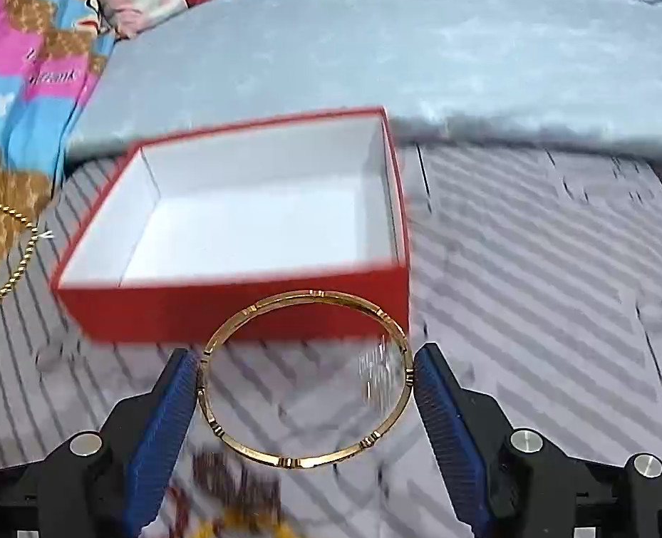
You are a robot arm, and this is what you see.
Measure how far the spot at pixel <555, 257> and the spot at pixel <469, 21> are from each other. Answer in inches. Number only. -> 19.0
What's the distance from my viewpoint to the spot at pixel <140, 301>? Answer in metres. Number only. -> 0.258
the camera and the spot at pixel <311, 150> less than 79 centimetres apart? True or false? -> True.
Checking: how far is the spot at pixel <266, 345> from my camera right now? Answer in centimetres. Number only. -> 27.7
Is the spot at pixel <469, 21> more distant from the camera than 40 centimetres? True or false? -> True.
